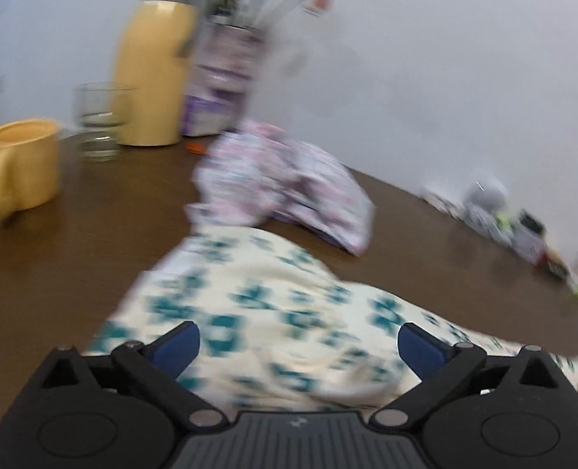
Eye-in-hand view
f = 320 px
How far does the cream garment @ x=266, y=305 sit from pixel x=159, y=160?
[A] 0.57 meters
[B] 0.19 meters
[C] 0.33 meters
C
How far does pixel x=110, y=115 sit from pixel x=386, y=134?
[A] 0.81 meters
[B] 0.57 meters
B
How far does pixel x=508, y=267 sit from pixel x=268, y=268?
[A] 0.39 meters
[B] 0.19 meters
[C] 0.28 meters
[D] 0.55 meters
D
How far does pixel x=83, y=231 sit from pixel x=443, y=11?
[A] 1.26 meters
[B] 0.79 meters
B
